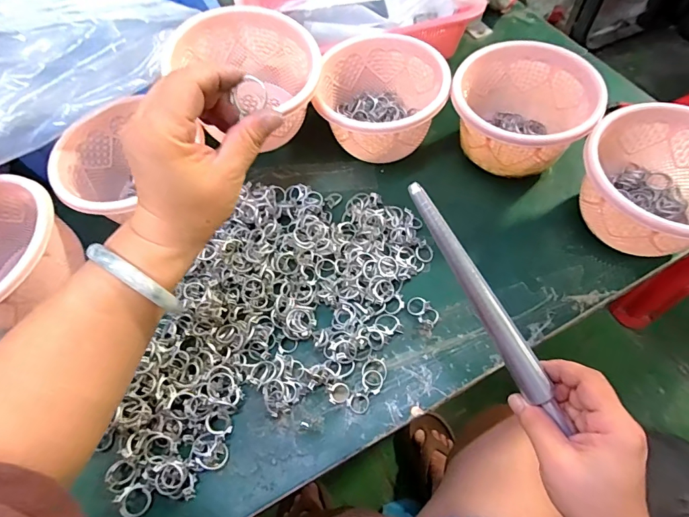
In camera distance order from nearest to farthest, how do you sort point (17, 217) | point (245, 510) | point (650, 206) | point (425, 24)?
point (245, 510) → point (650, 206) → point (17, 217) → point (425, 24)

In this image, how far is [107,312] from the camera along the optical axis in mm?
248

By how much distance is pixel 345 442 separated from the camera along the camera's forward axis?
0.344 meters

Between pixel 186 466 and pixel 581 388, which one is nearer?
pixel 581 388

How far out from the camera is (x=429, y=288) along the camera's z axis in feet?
1.325

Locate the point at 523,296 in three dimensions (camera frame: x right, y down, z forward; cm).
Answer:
(17.6, 3.7, 38.7)

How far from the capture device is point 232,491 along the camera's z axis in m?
0.336

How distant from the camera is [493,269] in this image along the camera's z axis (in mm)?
394

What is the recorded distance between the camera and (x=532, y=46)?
427 millimetres

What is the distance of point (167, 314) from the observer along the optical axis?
40.6cm

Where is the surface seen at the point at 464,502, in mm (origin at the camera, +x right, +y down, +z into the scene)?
(148, 301, 491)

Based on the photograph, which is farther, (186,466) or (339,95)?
(339,95)

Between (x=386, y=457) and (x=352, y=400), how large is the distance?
2.360ft

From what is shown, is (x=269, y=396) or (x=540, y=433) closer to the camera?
(x=540, y=433)

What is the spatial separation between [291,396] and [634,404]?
1.030 metres

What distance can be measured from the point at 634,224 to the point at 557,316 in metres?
0.104

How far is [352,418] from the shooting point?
351 millimetres

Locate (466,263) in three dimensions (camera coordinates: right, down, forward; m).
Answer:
(0.088, 0.004, 0.286)

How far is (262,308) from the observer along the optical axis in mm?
402

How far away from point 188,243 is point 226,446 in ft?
0.629

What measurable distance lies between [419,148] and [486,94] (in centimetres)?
10.1

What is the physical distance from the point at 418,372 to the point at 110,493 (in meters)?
0.274

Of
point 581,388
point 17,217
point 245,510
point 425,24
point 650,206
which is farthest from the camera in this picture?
point 425,24
